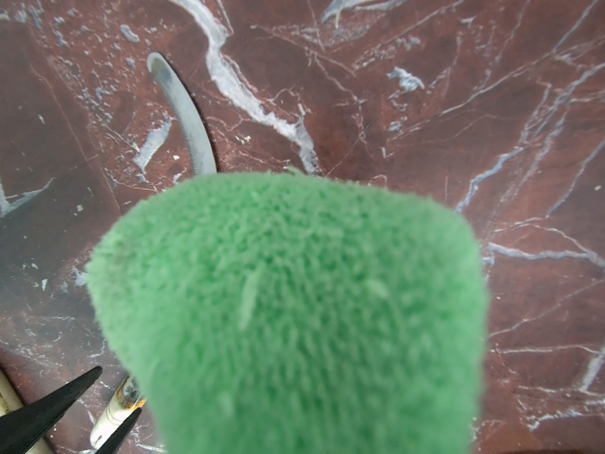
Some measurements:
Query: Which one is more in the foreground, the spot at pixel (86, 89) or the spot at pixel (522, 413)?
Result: spot at pixel (86, 89)
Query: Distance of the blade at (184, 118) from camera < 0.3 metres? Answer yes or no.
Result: Yes
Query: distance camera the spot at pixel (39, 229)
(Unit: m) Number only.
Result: 0.168
